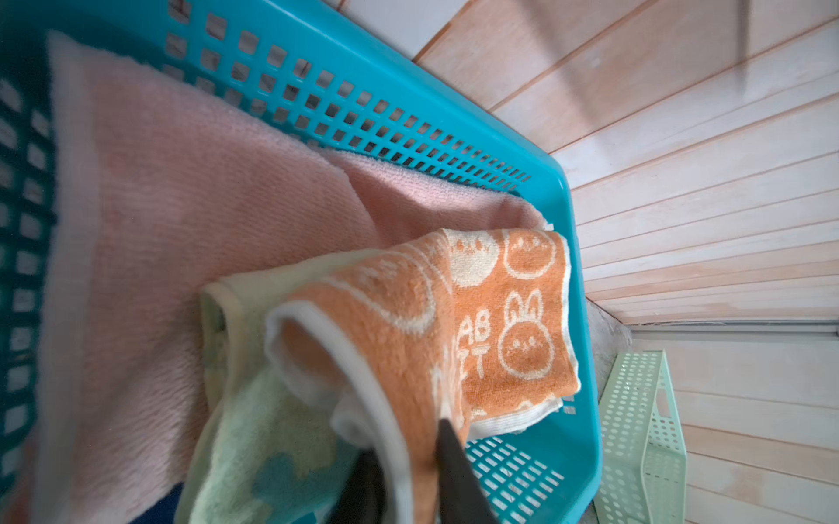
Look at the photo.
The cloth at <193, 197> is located 4.2 inches from the end effector's fingertips.
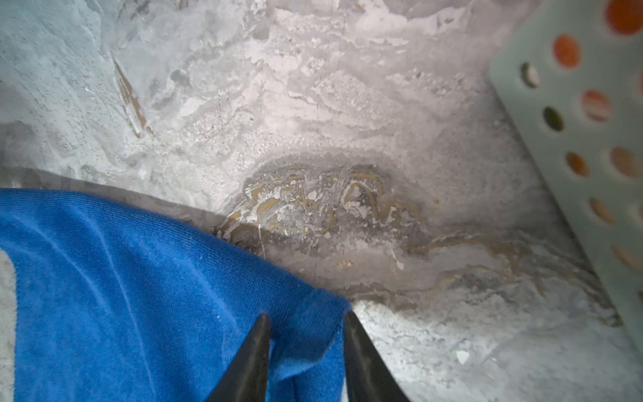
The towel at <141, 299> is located 4.5 inches from the end effector's fingertips.
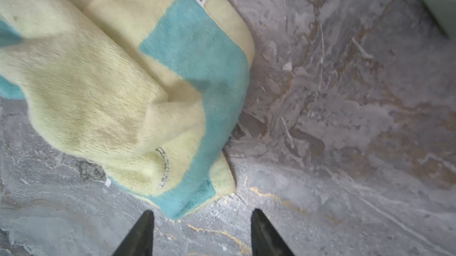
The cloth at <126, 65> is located 4.6 inches from the end effector's fingertips.
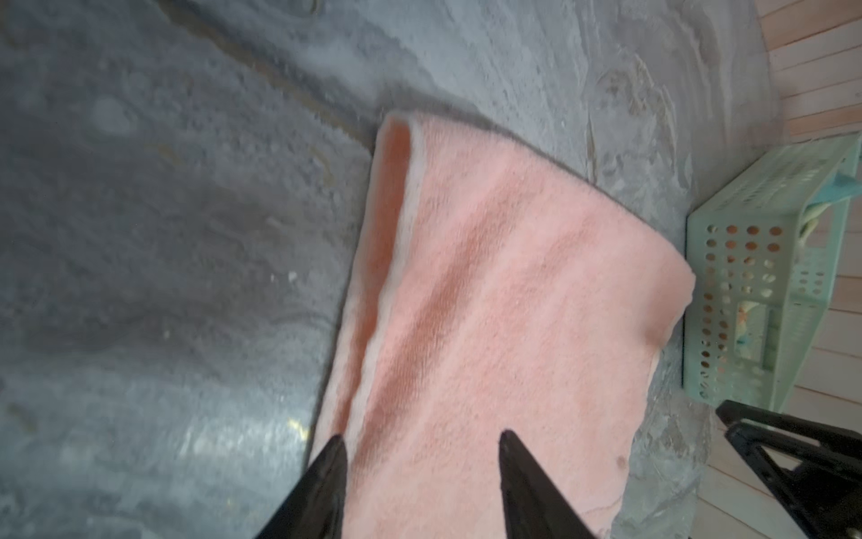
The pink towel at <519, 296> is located 4.8 inches from the end effector's fingertips.
